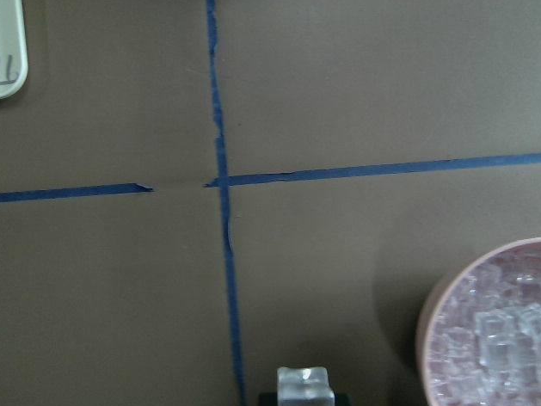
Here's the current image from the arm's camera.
What's the 3D distance the spot at (x=196, y=282) to the spot at (x=70, y=227)? Report lengths in cm.
=> 14.4 centimeters.
Less than 20 centimeters from the camera: is that where the spot at (x=455, y=166) is? Reply YES or NO.
=> NO.
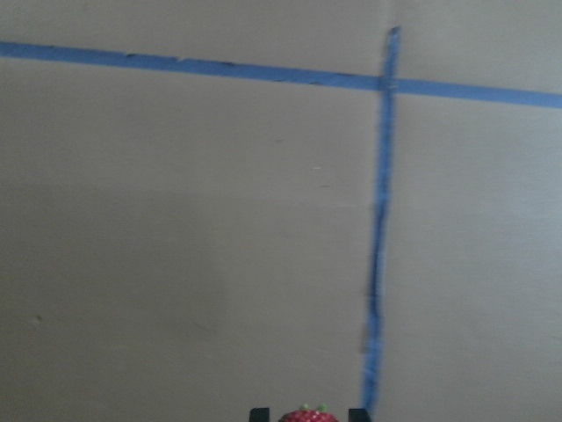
What's the 3D distance the spot at (x=502, y=102) to the spot at (x=23, y=212)? Report lengths in cm.
=> 30.7 centimeters.
Less than 50 centimeters from the camera: is that where the spot at (x=489, y=131) is? Reply YES or NO.
=> YES.
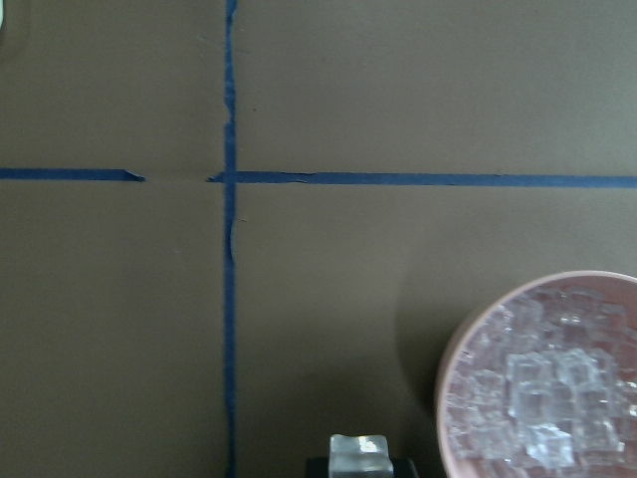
What's the 3D distance the spot at (x=567, y=323) to the spot at (x=591, y=211)? Report lengths in cm.
=> 11.1 centimeters.
Less than 20 centimeters from the camera: is that where the spot at (x=7, y=190) is? Reply YES or NO.
=> NO.
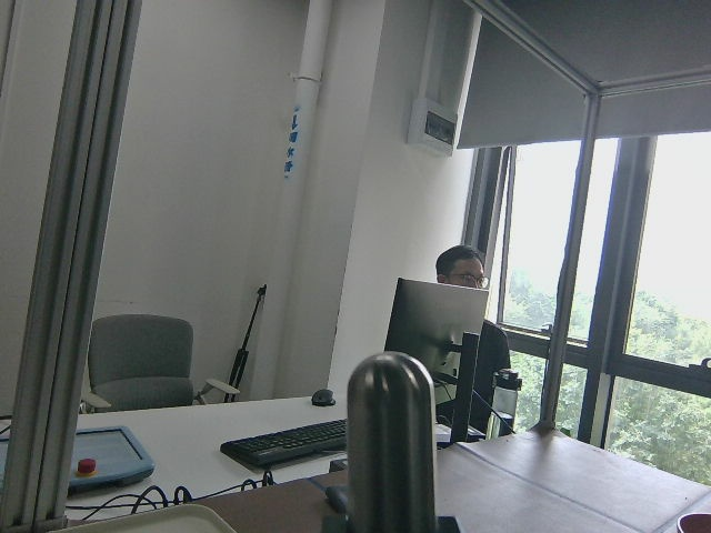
What's the 3D distance the spot at (x=290, y=158) to the spot at (x=404, y=174)? Report lengths in cm.
=> 61.1 centimeters.
Less than 27 centimeters from the camera: is that where the spot at (x=213, y=512) is? Reply YES or NO.
=> NO.
